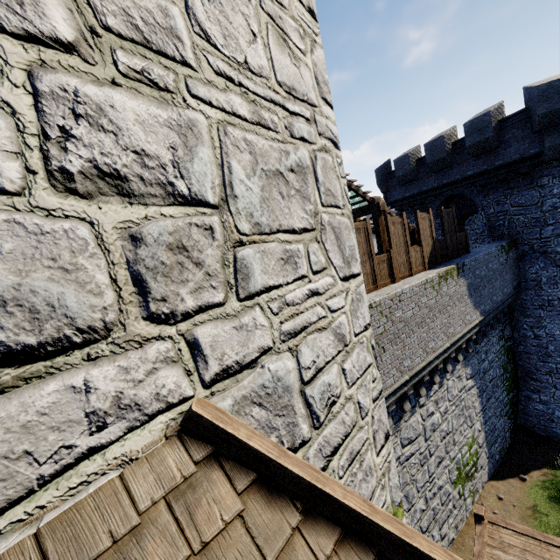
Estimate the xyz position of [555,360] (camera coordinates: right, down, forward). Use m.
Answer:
(13.44, 3.95, 13.67)

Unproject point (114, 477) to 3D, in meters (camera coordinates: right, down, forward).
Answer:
(-0.70, 0.83, 1.18)

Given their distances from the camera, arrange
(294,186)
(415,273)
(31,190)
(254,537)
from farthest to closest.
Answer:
1. (415,273)
2. (294,186)
3. (254,537)
4. (31,190)

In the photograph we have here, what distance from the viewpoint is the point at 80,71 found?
1.23 metres

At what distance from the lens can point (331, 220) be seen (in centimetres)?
291

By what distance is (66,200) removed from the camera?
3.76 ft

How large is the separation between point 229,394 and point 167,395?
41 centimetres

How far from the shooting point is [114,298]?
1.25 m

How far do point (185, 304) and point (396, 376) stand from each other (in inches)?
306

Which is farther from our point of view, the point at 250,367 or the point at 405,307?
the point at 405,307

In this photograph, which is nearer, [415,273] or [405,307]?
[405,307]

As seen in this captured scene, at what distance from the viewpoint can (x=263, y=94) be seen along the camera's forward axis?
223cm

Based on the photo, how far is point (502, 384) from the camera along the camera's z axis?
46.0 ft

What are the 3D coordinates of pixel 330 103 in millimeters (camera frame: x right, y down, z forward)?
(569, -1992, 3164)

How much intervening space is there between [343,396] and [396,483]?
1897 millimetres

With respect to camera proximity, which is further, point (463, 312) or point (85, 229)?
point (463, 312)

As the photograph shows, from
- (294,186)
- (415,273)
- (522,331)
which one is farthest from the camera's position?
(522,331)

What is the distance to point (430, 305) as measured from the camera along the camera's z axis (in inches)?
359

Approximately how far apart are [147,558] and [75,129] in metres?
1.76

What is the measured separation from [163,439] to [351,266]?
8.07 feet

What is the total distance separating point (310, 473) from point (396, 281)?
27.5 feet

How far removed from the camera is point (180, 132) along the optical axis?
1.60 metres

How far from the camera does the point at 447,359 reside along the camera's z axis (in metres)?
10.2
